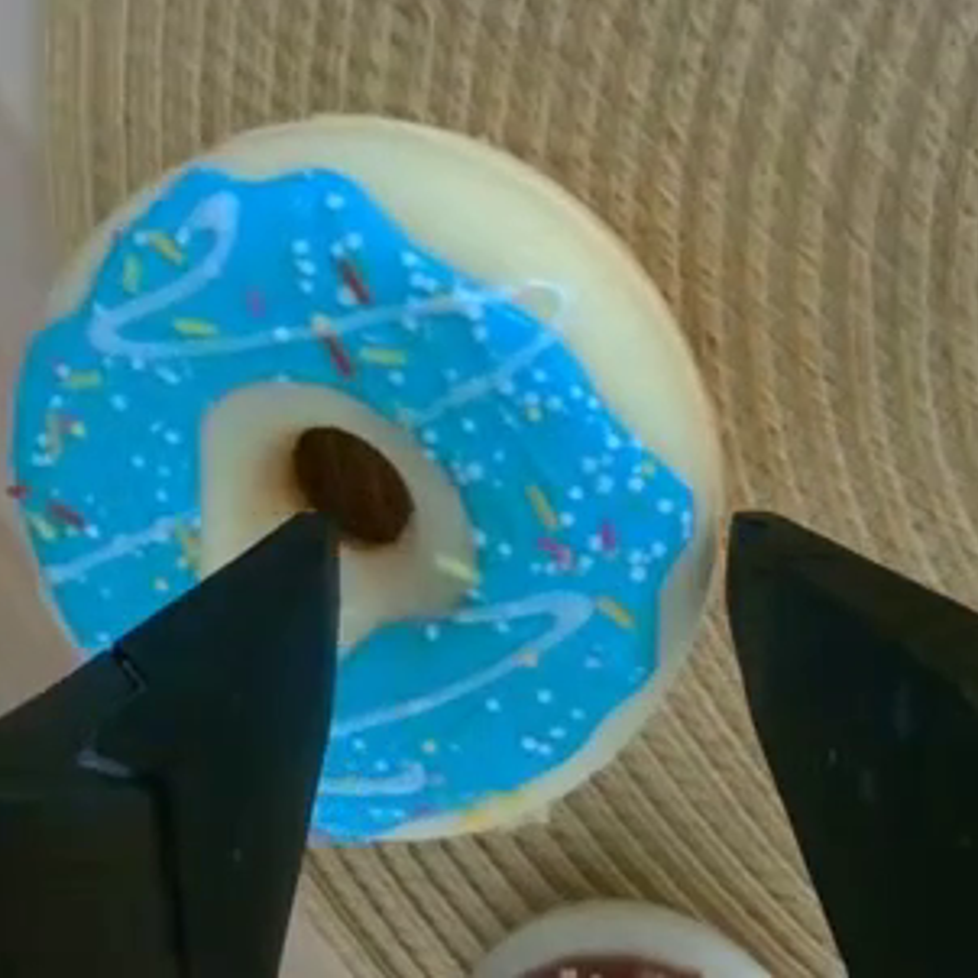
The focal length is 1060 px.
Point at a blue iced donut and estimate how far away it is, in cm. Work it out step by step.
Pixel: (270, 315)
Opposite edges: (94, 244), (660, 682)
Size in the image = √((660 − 94)² + (682 − 244)²) = 716 px
Real size ≈ 7.5 cm
Depth = focal length × real size / size in the image = 1060 × 7.5 / 716 = 11.1 cm
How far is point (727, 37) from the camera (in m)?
0.11
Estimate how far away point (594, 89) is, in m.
0.12
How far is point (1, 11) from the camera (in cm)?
13.9
